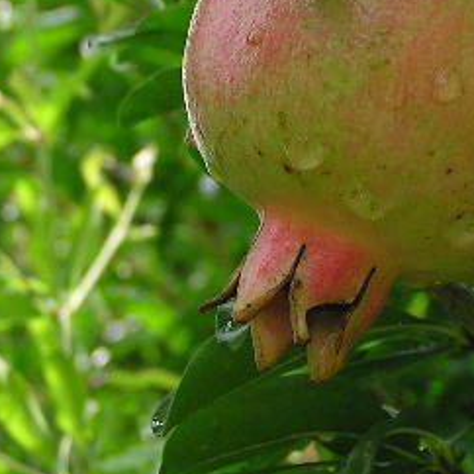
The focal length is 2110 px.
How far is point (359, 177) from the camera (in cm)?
33.2
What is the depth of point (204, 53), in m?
0.346
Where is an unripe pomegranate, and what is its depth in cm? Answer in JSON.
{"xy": [398, 100], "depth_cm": 32.9}
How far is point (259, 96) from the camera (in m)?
0.334
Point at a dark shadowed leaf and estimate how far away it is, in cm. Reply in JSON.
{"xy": [265, 422], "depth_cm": 45.0}
